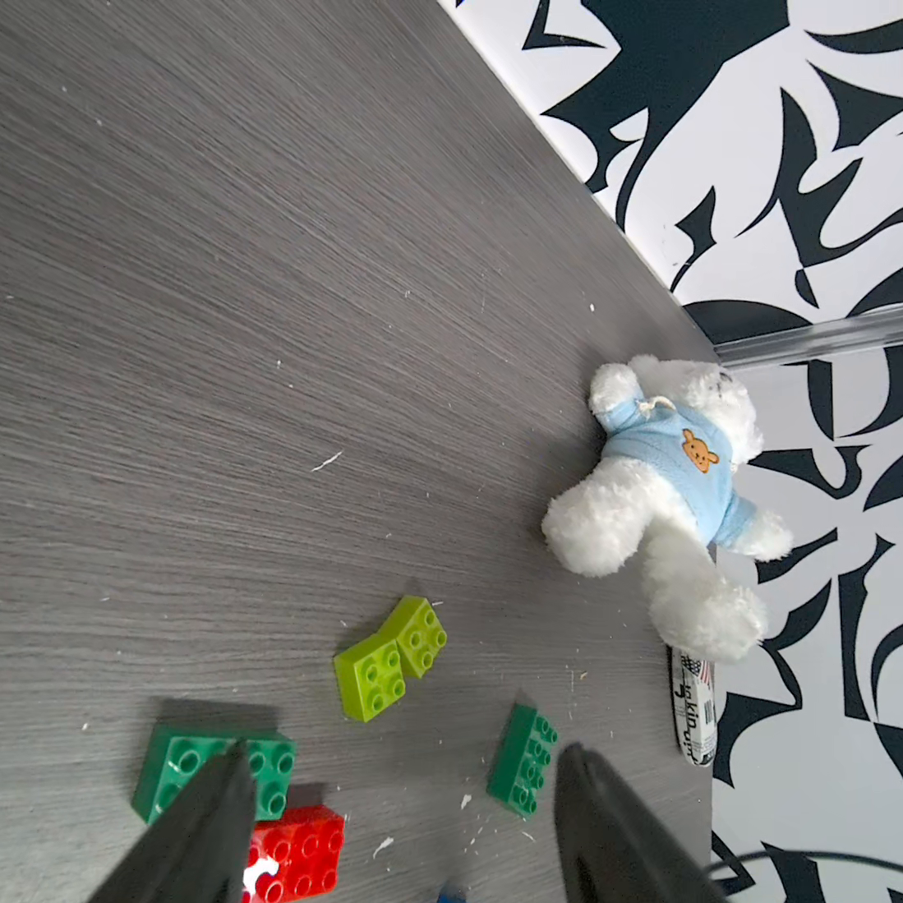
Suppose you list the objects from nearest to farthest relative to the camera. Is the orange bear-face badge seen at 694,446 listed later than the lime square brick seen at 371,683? Yes.
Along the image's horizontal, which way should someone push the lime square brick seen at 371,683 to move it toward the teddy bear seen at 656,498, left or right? Right.
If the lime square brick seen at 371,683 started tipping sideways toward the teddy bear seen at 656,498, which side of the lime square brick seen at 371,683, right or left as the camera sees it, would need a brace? Right.
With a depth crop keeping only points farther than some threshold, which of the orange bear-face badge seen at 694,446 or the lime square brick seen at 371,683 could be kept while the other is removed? The orange bear-face badge.
